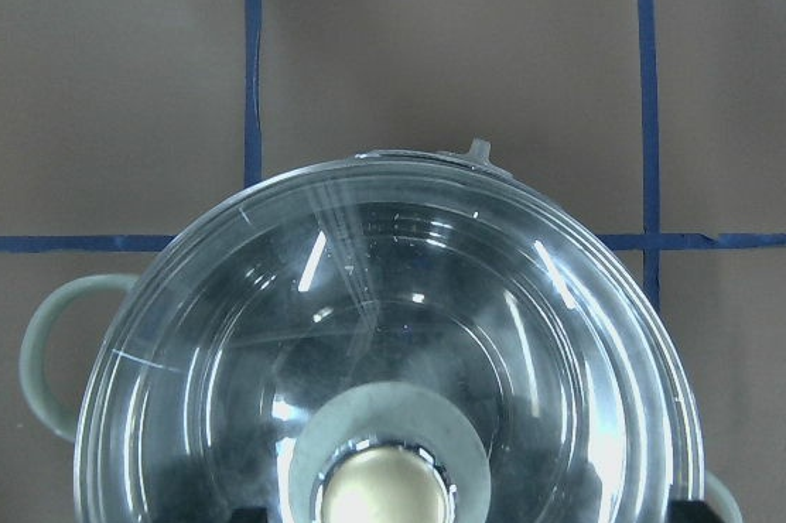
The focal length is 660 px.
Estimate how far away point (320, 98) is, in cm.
39.9
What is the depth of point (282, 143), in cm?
39.8
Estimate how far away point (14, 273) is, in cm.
39.6
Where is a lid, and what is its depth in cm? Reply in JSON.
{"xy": [386, 351], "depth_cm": 35.2}
